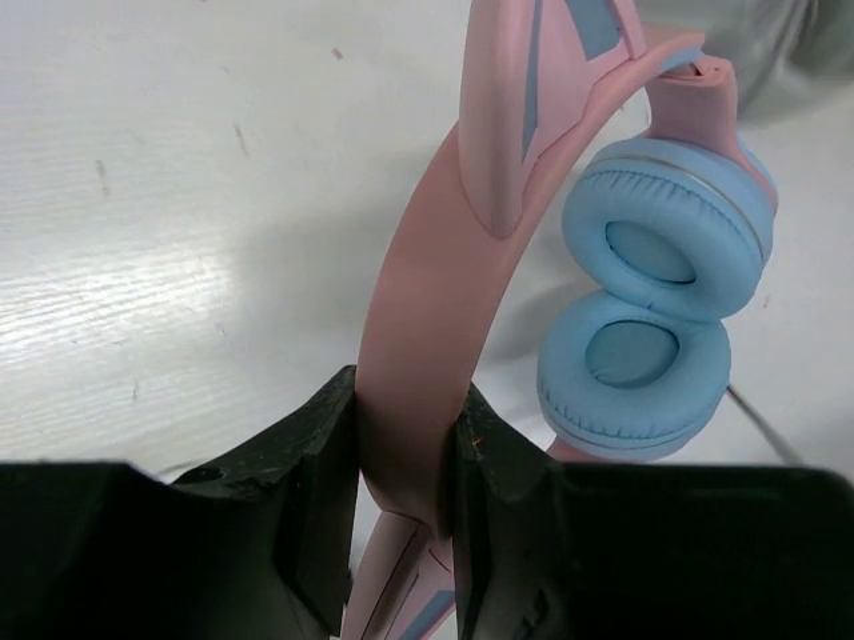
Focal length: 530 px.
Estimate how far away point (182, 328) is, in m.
0.254
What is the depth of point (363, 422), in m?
0.126
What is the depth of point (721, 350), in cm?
21.8
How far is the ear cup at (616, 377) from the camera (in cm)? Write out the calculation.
Actual size ≈ 7.6 cm
Edges: (539, 357), (717, 405)
Size in the image = sqrt((717 - 539)^2 + (405 - 357)^2) = 184 px
Depth = focal length * actual size / size in the image = 530 * 7.6 / 184 = 21.9 cm
